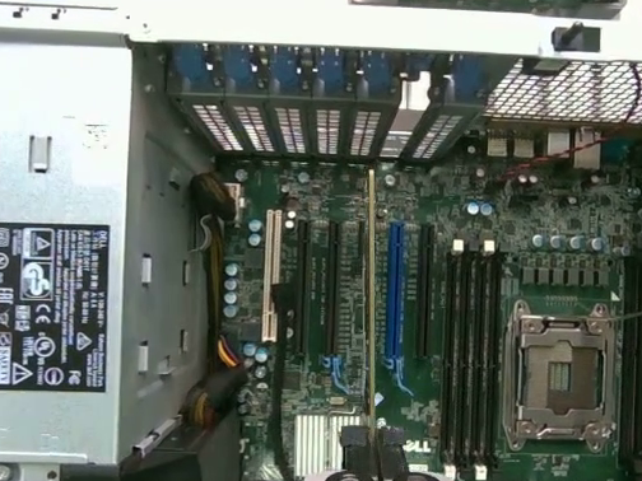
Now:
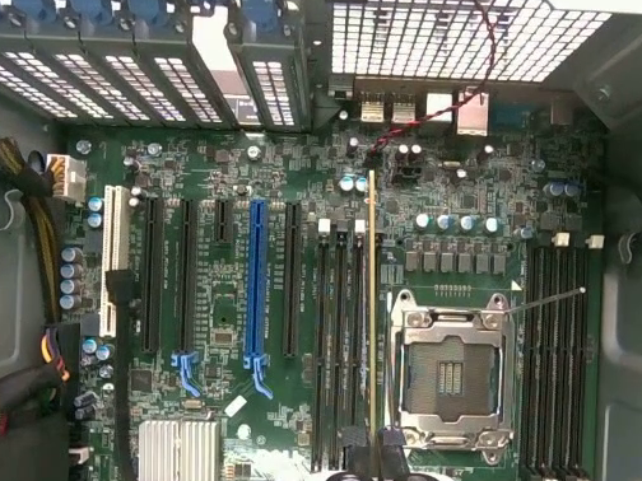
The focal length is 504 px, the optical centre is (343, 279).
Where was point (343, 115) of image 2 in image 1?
[471, 149]
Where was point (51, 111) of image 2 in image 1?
[224, 145]
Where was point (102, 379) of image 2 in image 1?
[257, 379]
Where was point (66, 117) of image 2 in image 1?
[232, 150]
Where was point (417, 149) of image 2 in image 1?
[533, 179]
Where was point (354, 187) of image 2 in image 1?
[479, 212]
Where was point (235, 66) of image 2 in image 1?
[419, 116]
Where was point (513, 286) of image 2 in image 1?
[613, 297]
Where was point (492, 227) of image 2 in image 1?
[597, 246]
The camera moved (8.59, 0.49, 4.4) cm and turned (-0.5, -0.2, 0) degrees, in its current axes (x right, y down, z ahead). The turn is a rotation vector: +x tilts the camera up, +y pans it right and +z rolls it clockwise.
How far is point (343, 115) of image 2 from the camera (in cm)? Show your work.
Same point in image 1: (471, 149)
Lens distortion: small
Without the rotation = (471, 149) rotated by (0.5, 0.2, 0) degrees = (473, 144)
Shift in x = 473 - 343 = 130 px
Pixels from centre = 473 - 343 = 130 px
Depth = (focal length * move right - pixels from centre * move ahead) / shift = (504 * 8.59 - 130 * 4.4) / 130 = (4329.36 - 572) / 130 = 3757.36 / 130 = 28.9 cm
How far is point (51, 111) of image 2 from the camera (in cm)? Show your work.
Same point in image 1: (224, 145)
Lens distortion: small
Without the rotation = (224, 145) rotated by (0.5, 0.2, 0) degrees = (226, 140)
Shift in x = 226 - 51 = 175 px
Pixels from centre = 226 - 343 = -117 px
Depth = (focal length * move right - pixels from centre * move ahead) / shift = (504 * 8.59 - (-117) * 4.4) / 175 = (4329.36 - (-514.8)) / 175 = 4844.16 / 175 = 27.7 cm
